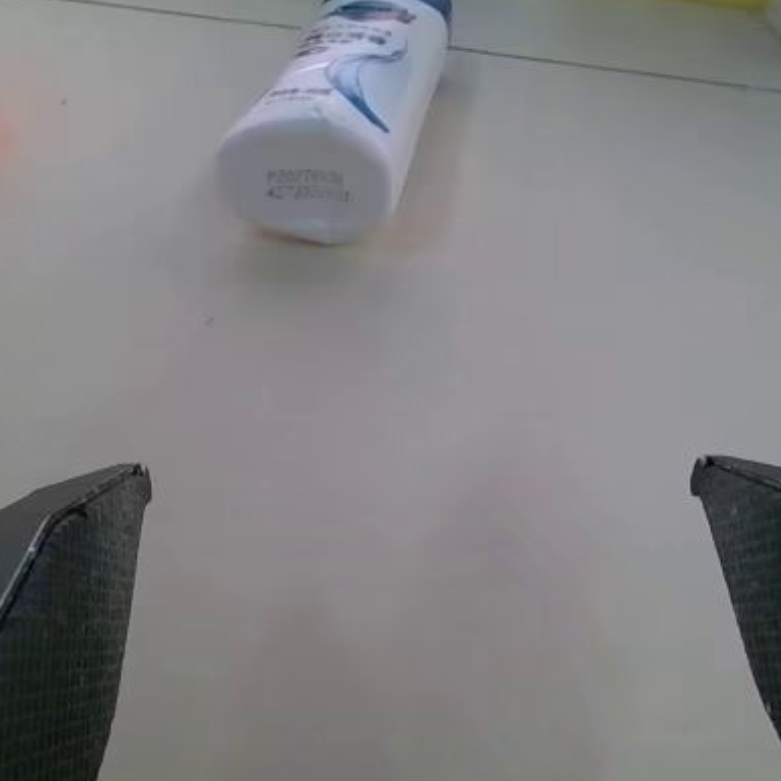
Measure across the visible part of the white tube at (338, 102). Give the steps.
True size ≈ 4.2 cm
Endpoints: (274, 81), (421, 130)
Size in the image = √((421 - 274)² + (130 - 81)²) = 155 px
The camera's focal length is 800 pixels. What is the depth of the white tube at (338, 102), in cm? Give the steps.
Distance = focal length · true size / size in the image = 800 · 4.2 / 155 = 21.7 cm
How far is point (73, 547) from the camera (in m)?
0.08
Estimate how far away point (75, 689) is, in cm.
7.4
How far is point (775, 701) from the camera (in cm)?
8.3
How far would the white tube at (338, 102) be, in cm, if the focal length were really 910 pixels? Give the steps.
Distance = focal length · true size / size in the image = 910 · 4.2 / 155 = 24.7 cm
